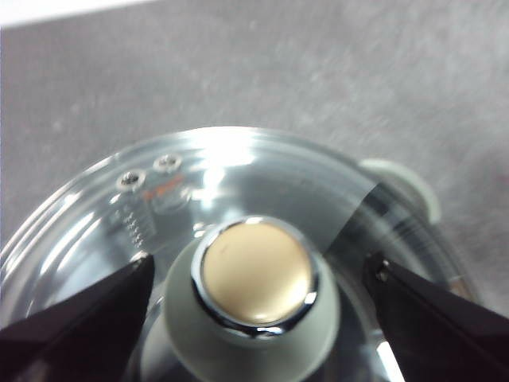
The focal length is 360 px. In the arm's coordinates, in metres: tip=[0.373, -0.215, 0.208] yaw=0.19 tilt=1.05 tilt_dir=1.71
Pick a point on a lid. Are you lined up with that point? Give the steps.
Lid: pixel (151, 198)
Where the gripper would land if it went straight down: (260, 264)
Offset right in the image ≈ -0.061 m
Offset up in the image ≈ 0.072 m
Image right, in the arm's axes = (cos(yaw), sin(yaw)) = (cos(0.19), sin(0.19)) = (0.982, 0.189)
Image up, in the arm's axes = (-sin(yaw), cos(yaw)) = (-0.189, 0.982)
Move = offset right × image right + offset up × image up = -0.061 × (0.982, 0.189) + 0.072 × (-0.189, 0.982) = (-0.074, 0.059) m
Target = tip + move = (0.373, -0.215) + (-0.074, 0.059) = (0.299, -0.156) m
Distance to move = √((-0.074)² + 0.059²) = 0.095 m
Lined up (within 0.02 m)? 0.095 ≥ 0.02, so no
